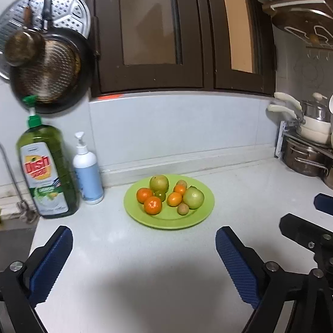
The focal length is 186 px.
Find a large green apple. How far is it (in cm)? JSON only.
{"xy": [193, 197], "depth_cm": 40.8}
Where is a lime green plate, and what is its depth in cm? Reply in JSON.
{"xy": [202, 214], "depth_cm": 39.4}
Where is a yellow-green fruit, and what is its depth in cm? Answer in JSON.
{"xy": [159, 183], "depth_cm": 47.0}
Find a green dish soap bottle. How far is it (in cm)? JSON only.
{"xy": [46, 167], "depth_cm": 36.0}
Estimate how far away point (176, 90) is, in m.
0.55
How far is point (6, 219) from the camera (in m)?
0.44
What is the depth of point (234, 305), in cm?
21.0
